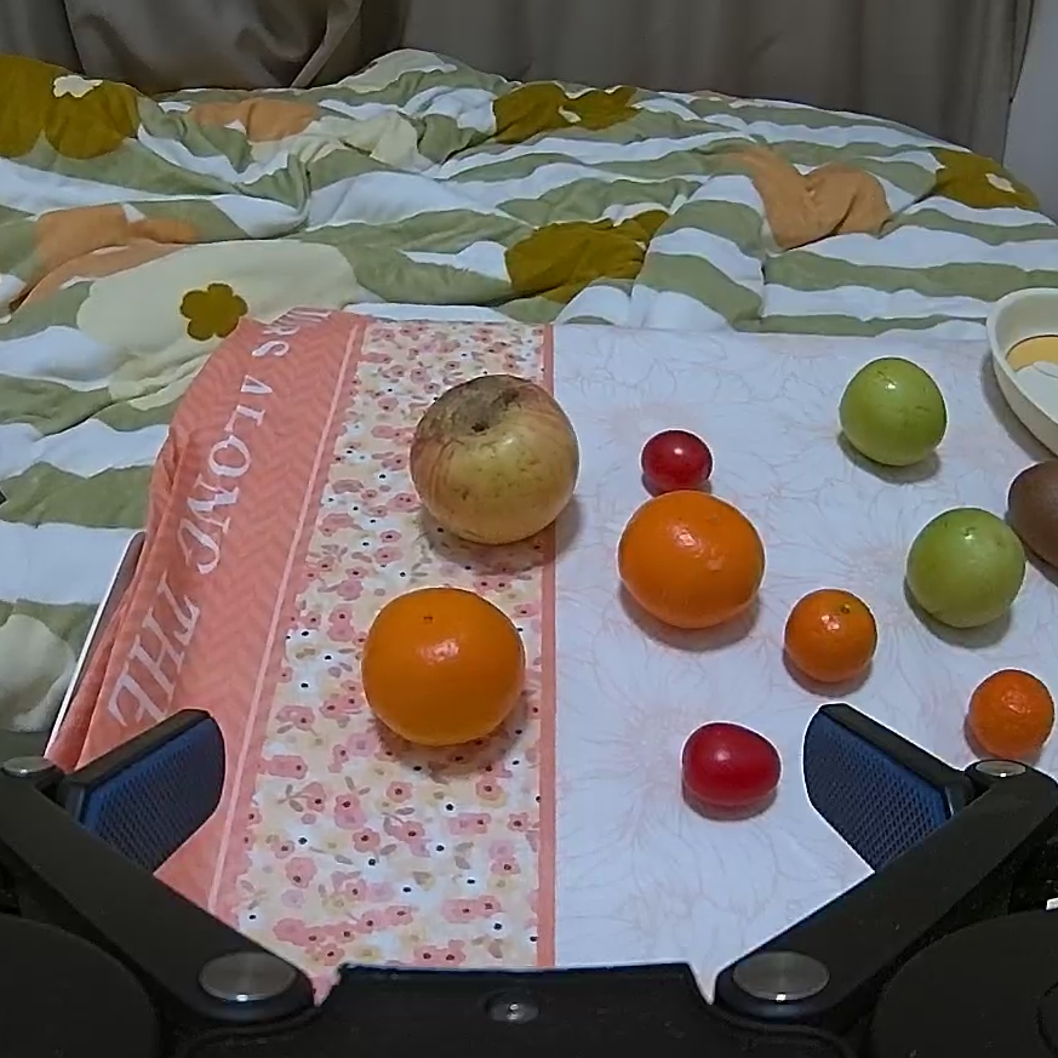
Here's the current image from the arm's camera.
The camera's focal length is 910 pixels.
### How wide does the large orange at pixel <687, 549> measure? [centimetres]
6cm

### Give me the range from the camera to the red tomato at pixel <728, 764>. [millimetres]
298mm

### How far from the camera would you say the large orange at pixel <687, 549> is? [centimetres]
35cm

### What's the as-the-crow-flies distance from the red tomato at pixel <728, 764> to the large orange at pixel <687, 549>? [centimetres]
9cm

